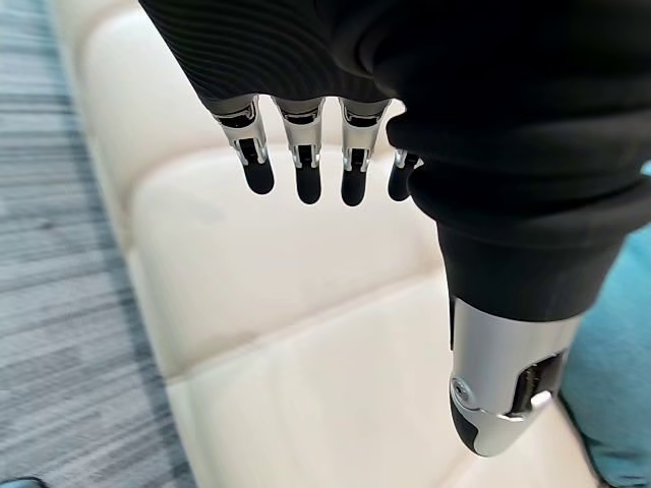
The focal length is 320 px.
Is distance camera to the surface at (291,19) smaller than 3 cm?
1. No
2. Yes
1
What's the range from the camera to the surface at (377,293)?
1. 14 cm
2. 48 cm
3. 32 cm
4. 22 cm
3
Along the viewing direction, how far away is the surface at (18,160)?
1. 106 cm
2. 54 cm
2
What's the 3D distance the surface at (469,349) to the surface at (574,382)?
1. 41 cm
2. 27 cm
1
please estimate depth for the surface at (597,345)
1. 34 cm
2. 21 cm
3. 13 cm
1
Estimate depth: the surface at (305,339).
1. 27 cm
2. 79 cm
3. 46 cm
1
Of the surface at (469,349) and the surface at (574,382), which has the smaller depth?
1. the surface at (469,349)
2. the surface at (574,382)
1
